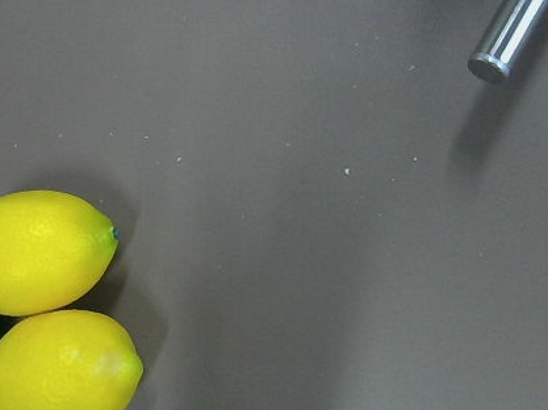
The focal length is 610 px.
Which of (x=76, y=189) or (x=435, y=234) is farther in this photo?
(x=76, y=189)

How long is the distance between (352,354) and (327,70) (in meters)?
0.16

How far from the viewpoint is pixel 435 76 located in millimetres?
331

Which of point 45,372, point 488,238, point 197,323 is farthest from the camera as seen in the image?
point 197,323

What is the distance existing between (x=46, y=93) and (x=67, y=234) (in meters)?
0.11

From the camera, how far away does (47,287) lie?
1.028 feet

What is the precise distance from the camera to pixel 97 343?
12.13 inches

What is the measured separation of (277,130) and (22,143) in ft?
0.53

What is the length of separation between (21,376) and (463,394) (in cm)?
22.7

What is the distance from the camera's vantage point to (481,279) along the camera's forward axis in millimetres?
318

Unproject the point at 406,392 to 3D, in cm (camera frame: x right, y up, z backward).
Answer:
(7.1, -10.0, -32.1)

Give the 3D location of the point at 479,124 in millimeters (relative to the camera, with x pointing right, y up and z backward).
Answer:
(109, 43, -324)

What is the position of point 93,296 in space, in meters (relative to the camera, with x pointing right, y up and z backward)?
(-0.107, -0.054, -0.361)

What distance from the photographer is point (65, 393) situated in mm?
297

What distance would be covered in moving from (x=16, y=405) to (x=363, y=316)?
184 millimetres

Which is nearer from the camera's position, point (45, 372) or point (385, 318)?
point (45, 372)

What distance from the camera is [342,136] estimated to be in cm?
33.9

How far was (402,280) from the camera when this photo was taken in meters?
0.33

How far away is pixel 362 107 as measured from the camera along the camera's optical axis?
33.8 cm

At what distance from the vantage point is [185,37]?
36.1cm

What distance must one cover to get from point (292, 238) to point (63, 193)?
0.13 meters

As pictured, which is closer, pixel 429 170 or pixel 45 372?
pixel 45 372

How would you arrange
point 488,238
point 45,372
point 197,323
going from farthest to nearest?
point 197,323 > point 488,238 > point 45,372
